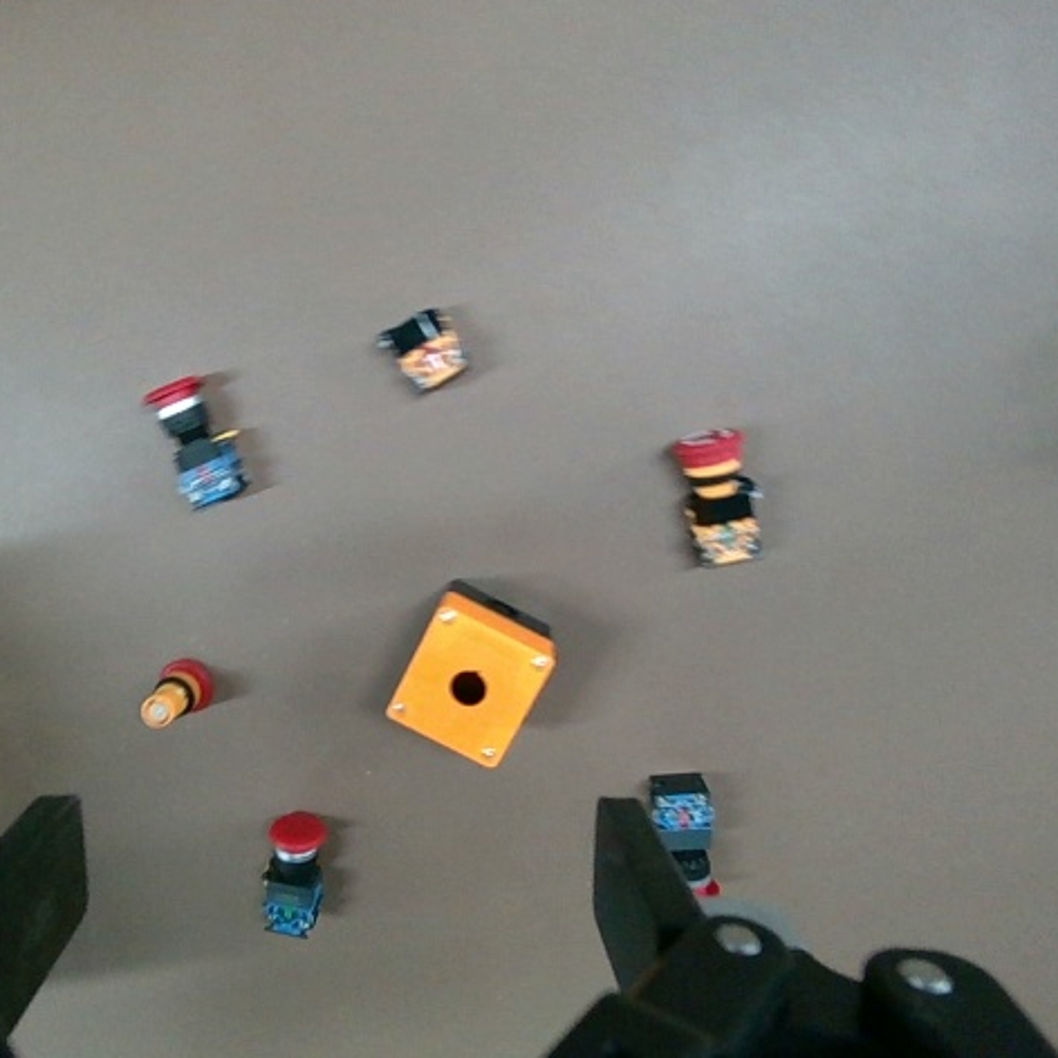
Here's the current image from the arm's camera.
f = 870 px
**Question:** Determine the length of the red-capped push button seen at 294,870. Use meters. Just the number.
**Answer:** 0.083

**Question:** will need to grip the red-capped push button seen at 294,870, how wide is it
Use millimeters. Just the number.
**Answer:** 38

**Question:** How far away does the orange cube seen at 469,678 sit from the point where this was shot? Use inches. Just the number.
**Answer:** 20.1

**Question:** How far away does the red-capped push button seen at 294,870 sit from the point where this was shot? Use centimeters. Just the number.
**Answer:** 58.5

